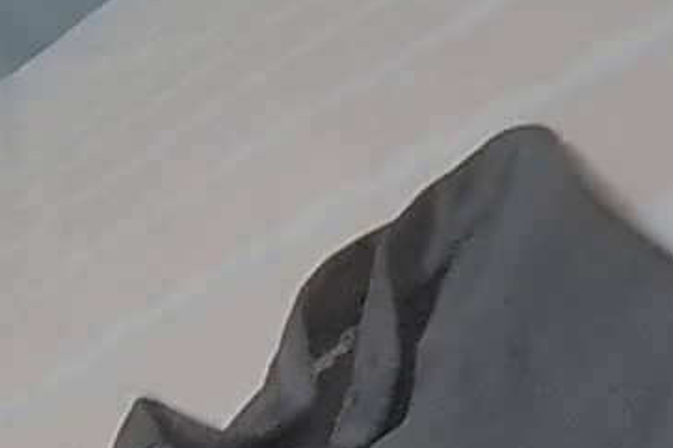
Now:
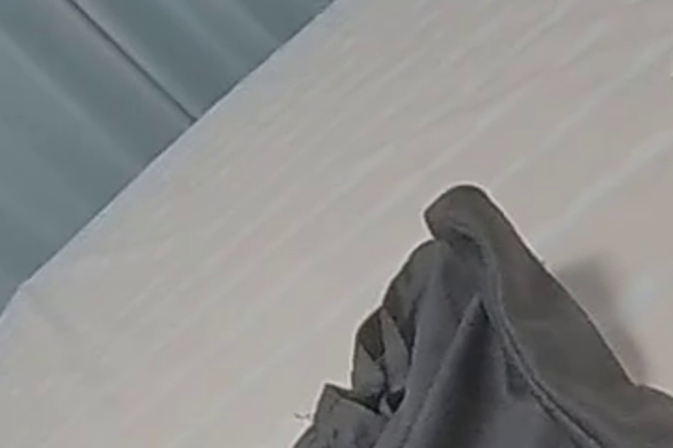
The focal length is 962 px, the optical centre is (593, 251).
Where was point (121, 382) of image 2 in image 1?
[21, 242]
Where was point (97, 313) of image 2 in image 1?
[42, 131]
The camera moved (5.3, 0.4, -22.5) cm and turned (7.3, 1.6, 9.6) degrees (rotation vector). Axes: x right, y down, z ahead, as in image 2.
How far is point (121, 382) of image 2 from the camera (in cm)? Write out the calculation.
Match in image 1: (21, 242)
Lens distortion: too large to triangulate
Depth by eye ≈ 63.6 cm
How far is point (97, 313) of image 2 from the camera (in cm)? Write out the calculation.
Match in image 1: (42, 131)
Lens distortion: too large to triangulate
Depth by eye ≈ 85.1 cm
